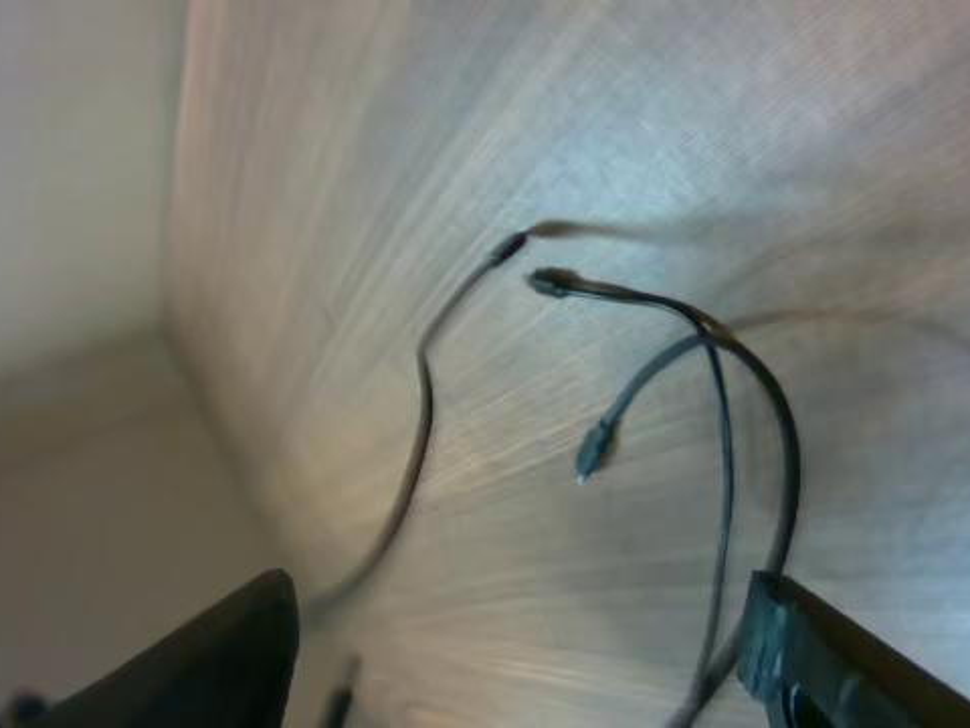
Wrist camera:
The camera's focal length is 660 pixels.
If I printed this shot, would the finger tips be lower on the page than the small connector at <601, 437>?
Yes.
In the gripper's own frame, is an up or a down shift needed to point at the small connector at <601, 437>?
Down.
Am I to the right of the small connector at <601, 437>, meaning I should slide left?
No.
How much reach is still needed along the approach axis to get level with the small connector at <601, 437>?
0.191 metres.
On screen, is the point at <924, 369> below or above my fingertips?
Above.
